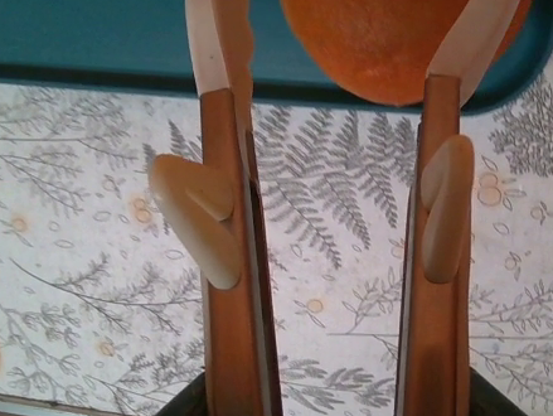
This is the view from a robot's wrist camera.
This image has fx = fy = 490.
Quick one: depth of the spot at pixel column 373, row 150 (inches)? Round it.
9 in.
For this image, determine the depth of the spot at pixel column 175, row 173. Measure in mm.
80 mm.
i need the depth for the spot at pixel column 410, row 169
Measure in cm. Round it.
23 cm.
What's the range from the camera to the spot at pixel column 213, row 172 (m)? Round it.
0.09 m.
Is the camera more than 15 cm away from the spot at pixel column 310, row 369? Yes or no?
Yes.
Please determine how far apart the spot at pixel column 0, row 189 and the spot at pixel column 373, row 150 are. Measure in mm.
209 mm.
